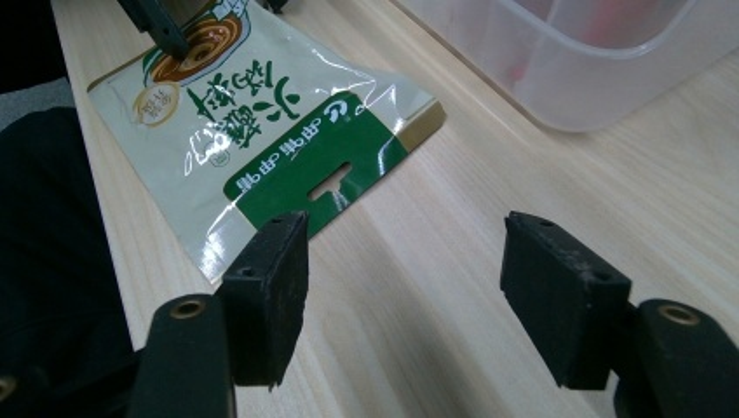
How far away does the surface at (440,354) sit from the point where this was shot? No need to be exact.
about 13 cm
I'd like to know the distance between the surface at (732,230) and the surface at (502,396). No need to be exact.
about 11 cm
Tell me the distance from the viewpoint to the surface at (405,58). No need to be exact.
about 21 cm
Distance of the surface at (462,232) from the lens? No need to be exact.
about 15 cm
Which is further off, the surface at (461,103) or the surface at (732,230)?
the surface at (461,103)
How far back from the lens is the surface at (502,396)? No need to be exact.
about 12 cm
what is distance between the surface at (440,354) and the surface at (461,103)
No need to be exact.
about 12 cm
What's the z-distance of the surface at (485,49) from the camera? No need to be exact.
about 17 cm
